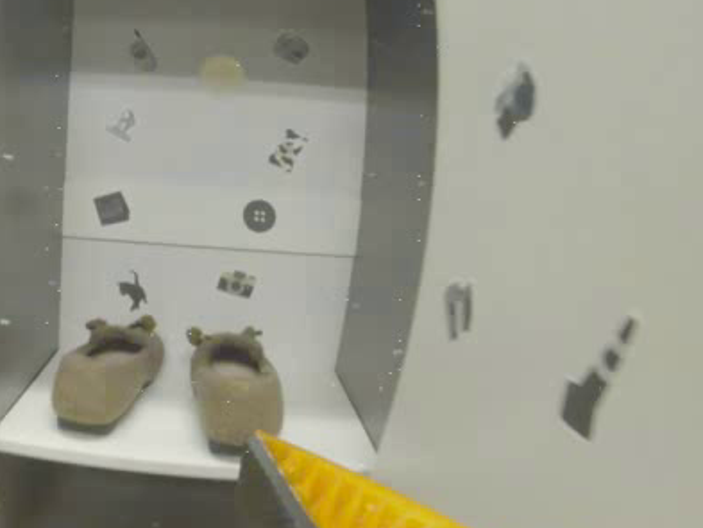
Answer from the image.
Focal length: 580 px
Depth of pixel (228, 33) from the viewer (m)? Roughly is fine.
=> Roughly 0.64 metres from the viewpoint.
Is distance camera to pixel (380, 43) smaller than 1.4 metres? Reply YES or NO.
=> YES
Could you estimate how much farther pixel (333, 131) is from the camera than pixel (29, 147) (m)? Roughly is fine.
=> 0.21 metres, approximately.
